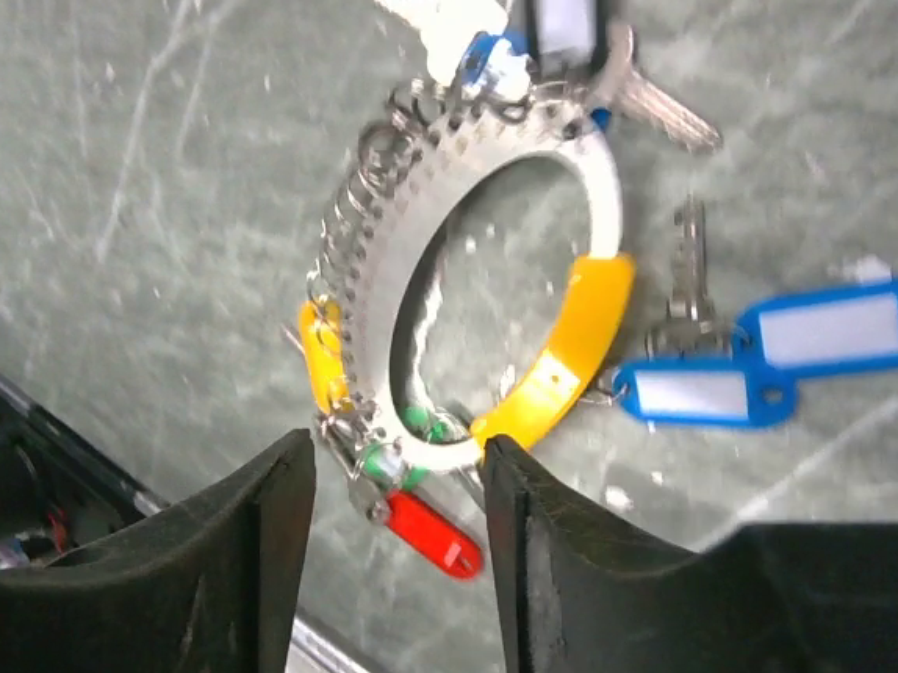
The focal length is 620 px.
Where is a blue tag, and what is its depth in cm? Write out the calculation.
Location: (840, 329)
Edge pixels: (819, 290), (831, 375)
Span in the image = sqrt((831 - 819)^2 + (375 - 290)^2) = 86 px
Real span ≈ 2.2 cm
Depth = focal length * real span / span in the image = 620 * 2.2 / 86 = 15.9 cm
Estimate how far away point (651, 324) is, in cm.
18.2
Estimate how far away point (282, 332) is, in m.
0.263
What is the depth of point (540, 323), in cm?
20.0
